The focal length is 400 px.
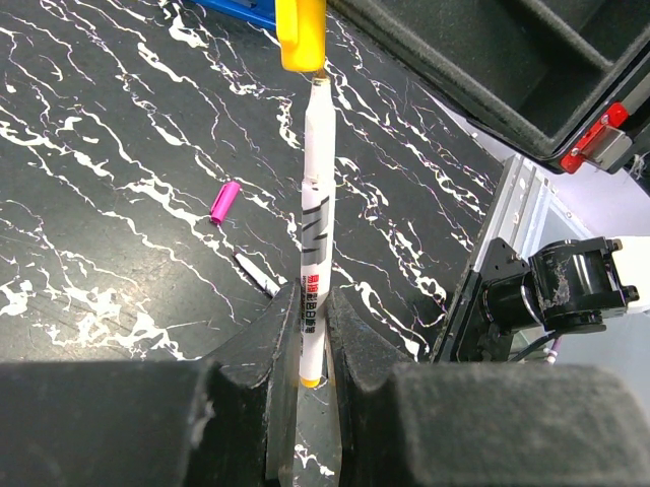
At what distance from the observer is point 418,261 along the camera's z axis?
0.454 metres

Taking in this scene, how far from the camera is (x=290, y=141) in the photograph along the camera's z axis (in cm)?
42.7

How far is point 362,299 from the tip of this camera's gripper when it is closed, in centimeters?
25.7

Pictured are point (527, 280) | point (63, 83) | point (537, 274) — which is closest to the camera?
point (63, 83)

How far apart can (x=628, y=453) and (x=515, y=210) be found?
2.011 feet

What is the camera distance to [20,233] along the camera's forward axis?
0.920 feet

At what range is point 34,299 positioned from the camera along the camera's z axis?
0.888 feet

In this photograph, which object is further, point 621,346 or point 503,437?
point 621,346

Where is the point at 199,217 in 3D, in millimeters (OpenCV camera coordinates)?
(-103, -25, 348)

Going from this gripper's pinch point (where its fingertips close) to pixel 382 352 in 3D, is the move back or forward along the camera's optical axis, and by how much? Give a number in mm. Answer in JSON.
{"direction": "back", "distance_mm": 63}

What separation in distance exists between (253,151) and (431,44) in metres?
0.321

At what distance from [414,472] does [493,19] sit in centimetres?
10.4

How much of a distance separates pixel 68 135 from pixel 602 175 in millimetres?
691

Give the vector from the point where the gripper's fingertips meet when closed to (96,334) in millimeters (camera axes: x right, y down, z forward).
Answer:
(-155, 44, 132)

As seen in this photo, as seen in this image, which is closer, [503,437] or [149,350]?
[503,437]

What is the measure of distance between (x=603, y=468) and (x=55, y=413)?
0.140 feet

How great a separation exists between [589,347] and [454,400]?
0.649m

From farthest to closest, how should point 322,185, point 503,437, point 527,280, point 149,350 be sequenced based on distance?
1. point 527,280
2. point 149,350
3. point 322,185
4. point 503,437

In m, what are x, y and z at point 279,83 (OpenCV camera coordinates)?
(-0.043, -0.184, 0.449)

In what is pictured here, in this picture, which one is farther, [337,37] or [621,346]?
[621,346]

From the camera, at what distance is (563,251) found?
1.235ft

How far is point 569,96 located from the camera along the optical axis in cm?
10.2

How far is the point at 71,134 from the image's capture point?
0.321 metres

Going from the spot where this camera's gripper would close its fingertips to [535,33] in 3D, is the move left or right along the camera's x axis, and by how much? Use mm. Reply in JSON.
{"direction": "right", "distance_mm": 56}

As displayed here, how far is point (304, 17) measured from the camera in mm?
90

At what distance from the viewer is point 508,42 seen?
0.100 metres

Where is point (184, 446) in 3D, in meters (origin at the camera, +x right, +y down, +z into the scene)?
(-0.012, 0.018, 0.035)
